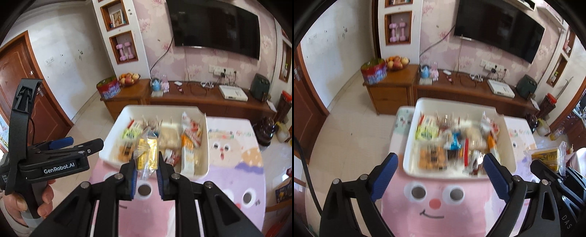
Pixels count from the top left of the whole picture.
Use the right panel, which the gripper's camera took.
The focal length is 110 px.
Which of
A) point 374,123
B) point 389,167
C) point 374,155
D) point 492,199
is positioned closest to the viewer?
point 389,167

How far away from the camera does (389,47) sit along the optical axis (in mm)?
920

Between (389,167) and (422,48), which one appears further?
(422,48)

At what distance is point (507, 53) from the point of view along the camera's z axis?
98.1 centimetres

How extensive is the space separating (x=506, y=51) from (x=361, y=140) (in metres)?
1.916

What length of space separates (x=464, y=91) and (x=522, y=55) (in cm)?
94.2

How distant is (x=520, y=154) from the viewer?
14.74 inches

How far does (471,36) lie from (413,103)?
3.131ft

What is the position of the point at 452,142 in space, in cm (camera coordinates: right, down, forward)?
(3.9, 5.5, 32.0)

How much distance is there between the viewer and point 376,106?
3.626ft

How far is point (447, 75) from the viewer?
1.201m

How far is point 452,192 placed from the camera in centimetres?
28.4

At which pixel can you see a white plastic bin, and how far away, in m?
[410, 145], 0.299 m

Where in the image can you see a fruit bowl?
(397, 63)

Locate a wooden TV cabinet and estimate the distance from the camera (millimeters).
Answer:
(458, 87), 1084 millimeters

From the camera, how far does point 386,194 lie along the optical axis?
25.4 centimetres

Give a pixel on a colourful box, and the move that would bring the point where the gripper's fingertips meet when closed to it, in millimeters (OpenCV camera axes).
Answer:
(374,73), offset (-542, -454, 619)

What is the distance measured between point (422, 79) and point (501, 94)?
2.960 ft

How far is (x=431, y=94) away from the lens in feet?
3.693

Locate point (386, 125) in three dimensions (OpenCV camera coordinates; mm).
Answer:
(-583, 22, 1152)

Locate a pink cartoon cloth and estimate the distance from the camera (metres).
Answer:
(433, 215), 0.237 metres

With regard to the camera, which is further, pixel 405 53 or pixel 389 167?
pixel 405 53
